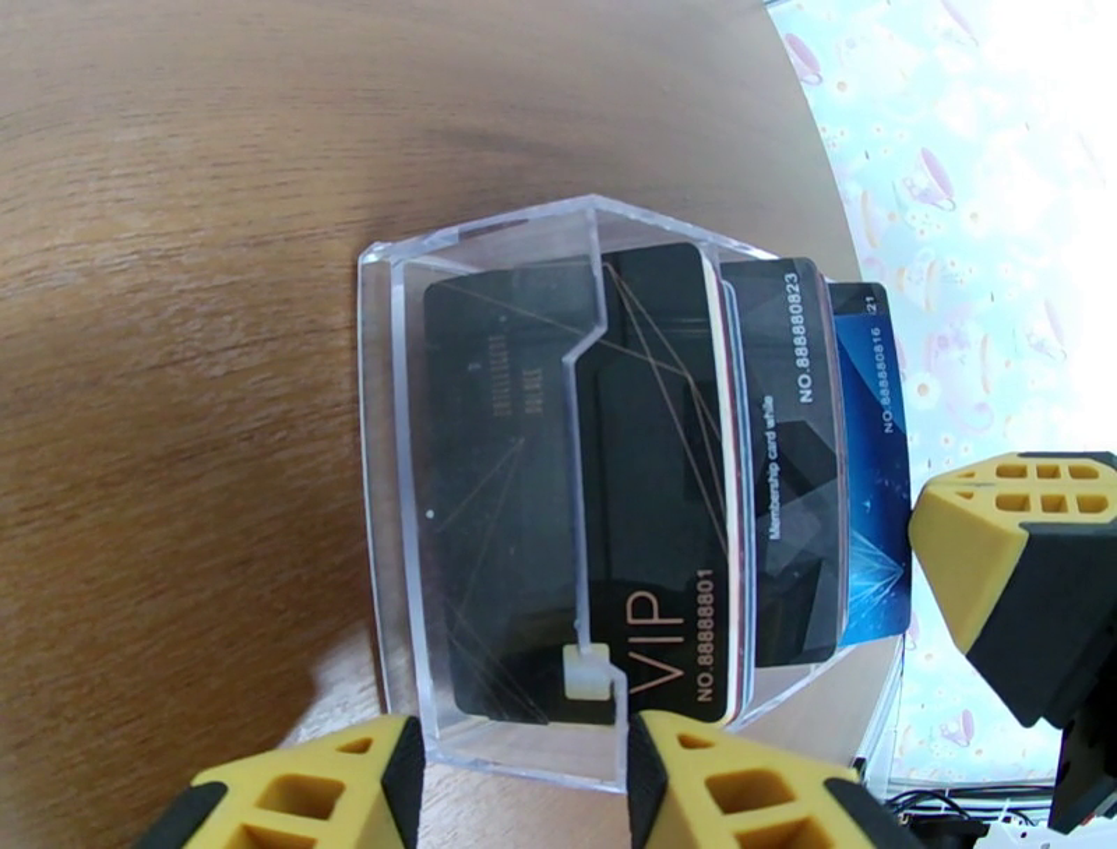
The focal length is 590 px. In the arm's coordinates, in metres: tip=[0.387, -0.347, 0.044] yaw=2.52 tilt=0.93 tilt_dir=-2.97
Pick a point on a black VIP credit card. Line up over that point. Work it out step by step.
Black VIP credit card: pixel (796, 437)
Spot straight below the gripper: (473, 703)
Error right in the image ≈ 0.044 m
Error up in the image ≈ 0.051 m
Image right, in the arm's axes = (cos(yaw), sin(yaw)) = (cos(2.52), sin(2.52)) = (-0.813, 0.582)
Image up, in the arm's axes = (-sin(yaw), cos(yaw)) = (-0.582, -0.813)
Move = error right * image right + error up * image up = 0.044 * (-0.813, 0.582) + 0.051 * (-0.582, -0.813) = (-0.065, -0.016) m
New position = tip + move = (0.387, -0.347) + (-0.065, -0.016) = (0.322, -0.363) m
Length of the move = sqrt((-0.065)^2 + (-0.016)^2) = 0.067 m
Lined up to begin with (within 0.02 m)? 0.067 >= 0.02, so no
